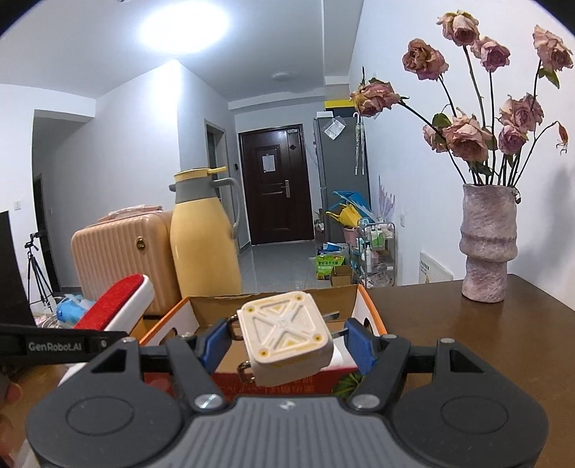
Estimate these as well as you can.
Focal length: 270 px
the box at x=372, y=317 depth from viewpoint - 0.365 m
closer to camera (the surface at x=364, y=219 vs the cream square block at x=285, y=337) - the cream square block at x=285, y=337
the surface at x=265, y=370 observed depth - 0.110 m
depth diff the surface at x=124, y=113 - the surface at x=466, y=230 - 2.009 m
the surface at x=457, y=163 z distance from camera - 0.878 m
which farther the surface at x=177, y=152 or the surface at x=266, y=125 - the surface at x=266, y=125
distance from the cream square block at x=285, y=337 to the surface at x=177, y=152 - 2.968 m
